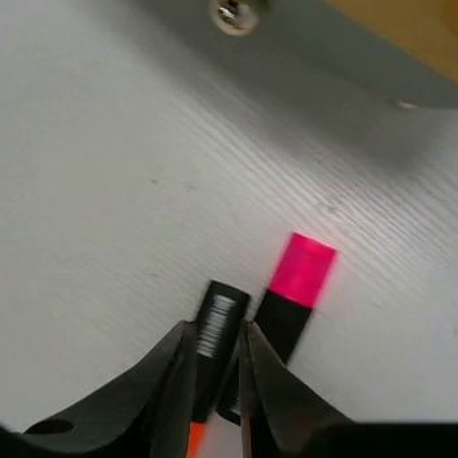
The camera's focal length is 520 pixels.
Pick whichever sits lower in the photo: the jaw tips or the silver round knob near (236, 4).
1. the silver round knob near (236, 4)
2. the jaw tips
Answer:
2
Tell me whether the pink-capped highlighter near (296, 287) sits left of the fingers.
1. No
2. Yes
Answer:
1
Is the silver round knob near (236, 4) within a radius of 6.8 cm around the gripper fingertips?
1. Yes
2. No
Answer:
2
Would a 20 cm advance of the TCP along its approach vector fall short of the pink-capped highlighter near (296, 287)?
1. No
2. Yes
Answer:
1
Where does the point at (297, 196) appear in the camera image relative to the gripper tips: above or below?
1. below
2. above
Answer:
2
